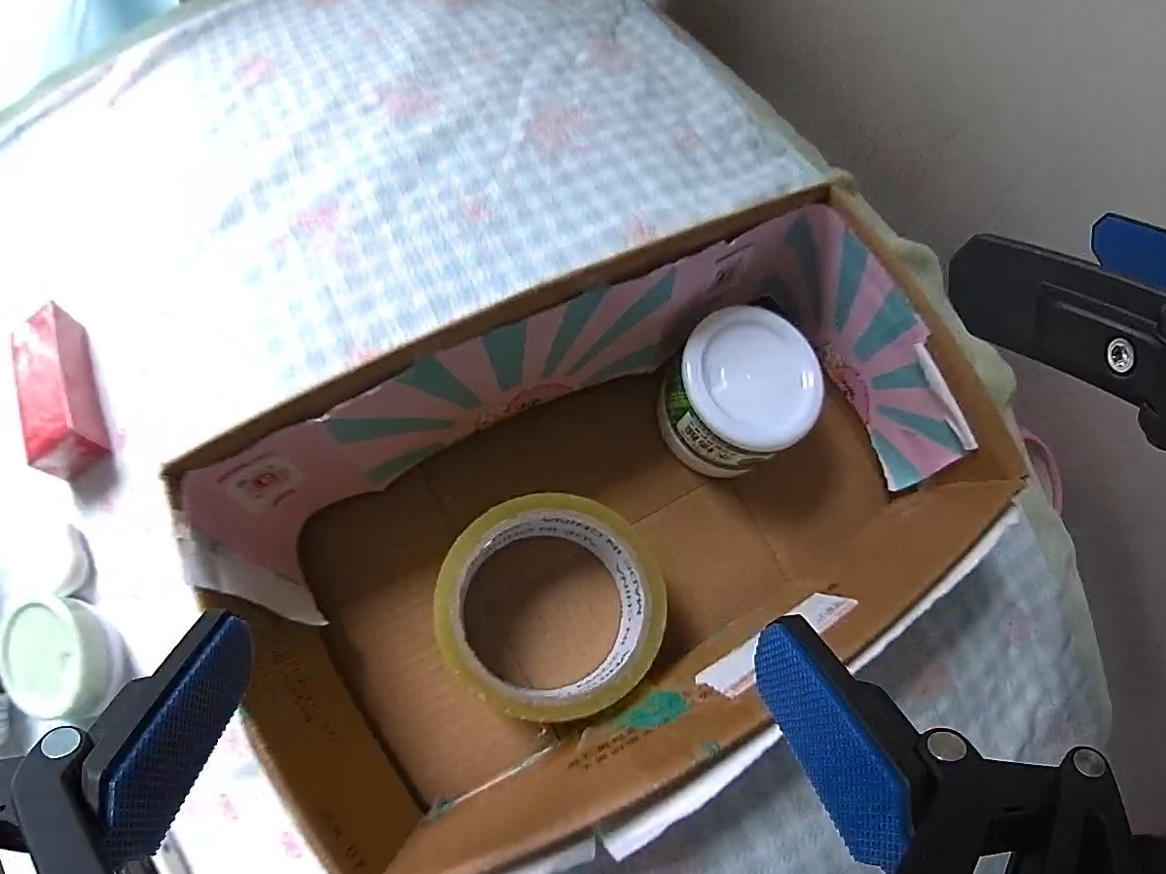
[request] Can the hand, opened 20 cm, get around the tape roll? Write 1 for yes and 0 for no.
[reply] 1
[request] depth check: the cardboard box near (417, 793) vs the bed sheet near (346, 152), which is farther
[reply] The bed sheet.
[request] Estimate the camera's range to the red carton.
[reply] About 27.8 cm.
